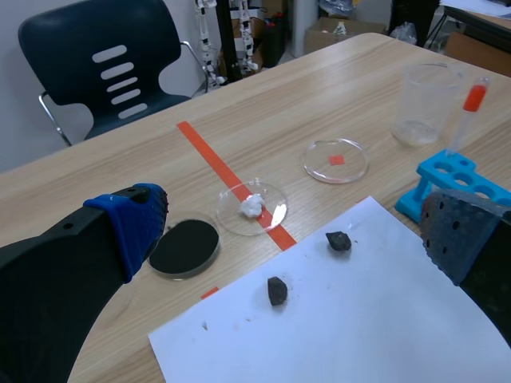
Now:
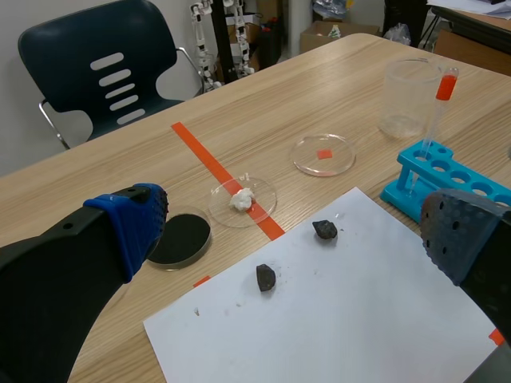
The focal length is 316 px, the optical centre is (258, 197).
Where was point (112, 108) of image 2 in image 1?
[113, 101]
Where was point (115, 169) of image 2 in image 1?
[118, 169]
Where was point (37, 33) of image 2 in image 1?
[38, 23]
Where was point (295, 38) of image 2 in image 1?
[299, 34]
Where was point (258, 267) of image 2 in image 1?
[269, 280]
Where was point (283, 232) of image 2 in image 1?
[295, 242]
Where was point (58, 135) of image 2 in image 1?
[58, 128]
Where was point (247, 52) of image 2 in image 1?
[251, 47]
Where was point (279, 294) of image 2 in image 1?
[290, 308]
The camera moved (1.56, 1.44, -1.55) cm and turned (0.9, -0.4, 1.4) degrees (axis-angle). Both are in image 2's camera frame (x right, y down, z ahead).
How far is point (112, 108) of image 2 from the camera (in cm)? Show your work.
In image 1: (113, 101)
Lens distortion: small
Corrected for the turn = (113, 101) rotated by (-0.9, 0.4, -1.4) degrees = (114, 110)
Disparity in x = 114 − 112 = 2 px, too small to triangulate
Depth ≈ 114.3 cm
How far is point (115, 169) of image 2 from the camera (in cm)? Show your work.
In image 1: (118, 169)
Lens distortion: small
Corrected for the turn = (118, 169) rotated by (-0.9, 0.4, -1.4) degrees = (120, 177)
Disparity in y = 177 − 169 = 8 px, too small to triangulate
Depth ≈ 50.2 cm
